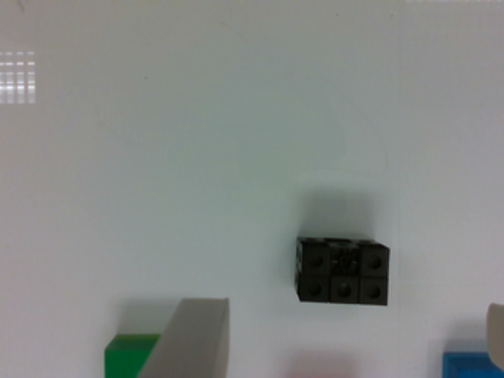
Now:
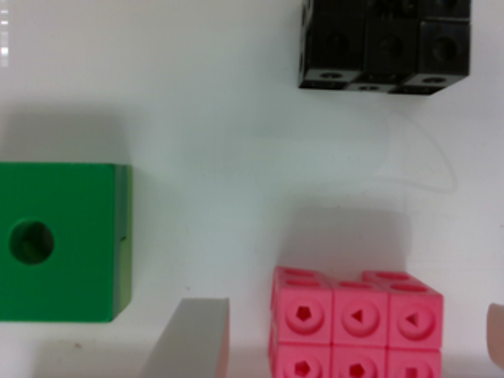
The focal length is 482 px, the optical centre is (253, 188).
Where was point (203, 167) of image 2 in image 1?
[241, 335]
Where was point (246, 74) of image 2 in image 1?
[265, 280]
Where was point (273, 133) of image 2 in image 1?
[281, 314]
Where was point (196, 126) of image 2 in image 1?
[236, 311]
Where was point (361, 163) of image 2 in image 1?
[333, 331]
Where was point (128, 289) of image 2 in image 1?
out of view
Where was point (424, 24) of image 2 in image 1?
[362, 279]
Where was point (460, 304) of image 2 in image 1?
out of view
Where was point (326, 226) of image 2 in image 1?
[313, 369]
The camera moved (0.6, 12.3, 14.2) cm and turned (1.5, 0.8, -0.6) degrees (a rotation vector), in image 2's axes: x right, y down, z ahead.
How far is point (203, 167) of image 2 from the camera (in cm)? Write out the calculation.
Match in image 1: (241, 335)
Lens distortion: small
Corrected for the turn = (241, 335) rotated by (-1.5, -0.8, 0.6) degrees = (233, 349)
Shift in y = 349 - 167 = 182 px
Pixels from centre = 349 - 188 = 161 px
Depth = (focal length · move down - pixels from centre · move ahead) / shift = (482 · 12.3 - 161 · 14.2) / 182 = (5928.6 - 2286.2) / 182 = 3642.4 / 182 = 20.0 cm
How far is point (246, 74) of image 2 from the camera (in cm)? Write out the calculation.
Match in image 1: (265, 280)
Lens distortion: small
Corrected for the turn = (265, 280) rotated by (-1.5, -0.8, 0.6) degrees = (257, 293)
Shift in y = 293 - 74 = 219 px
Pixels from centre = 293 - 188 = 105 px
Depth = (focal length · move down - pixels from centre · move ahead) / shift = (482 · 12.3 - 105 · 14.2) / 219 = (5928.6 - 1491) / 219 = 4437.6 / 219 = 20.3 cm
